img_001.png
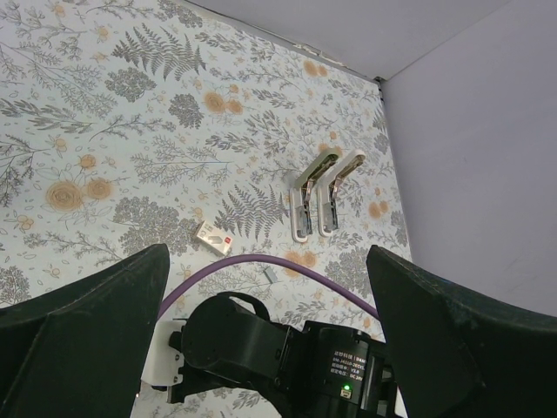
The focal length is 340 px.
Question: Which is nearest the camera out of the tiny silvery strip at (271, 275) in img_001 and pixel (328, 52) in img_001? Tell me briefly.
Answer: That's the tiny silvery strip at (271, 275) in img_001.

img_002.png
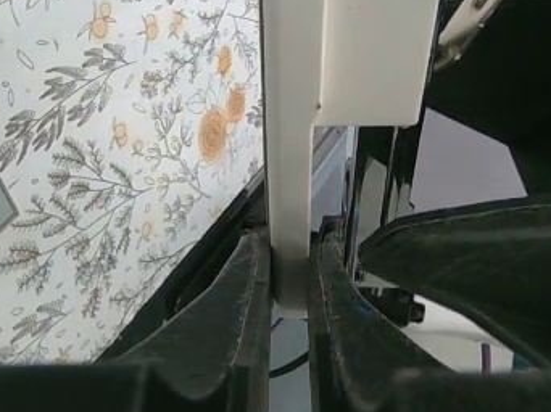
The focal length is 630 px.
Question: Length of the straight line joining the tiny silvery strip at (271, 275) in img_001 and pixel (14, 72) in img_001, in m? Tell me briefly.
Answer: About 0.453 metres.

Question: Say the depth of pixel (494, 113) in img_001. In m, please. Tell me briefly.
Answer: That's 0.734 metres.

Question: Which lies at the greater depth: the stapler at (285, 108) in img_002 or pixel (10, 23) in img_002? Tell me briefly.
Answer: Pixel (10, 23) in img_002, by depth.

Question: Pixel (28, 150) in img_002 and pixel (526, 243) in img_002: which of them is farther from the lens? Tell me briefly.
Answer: The farther one is pixel (28, 150) in img_002.

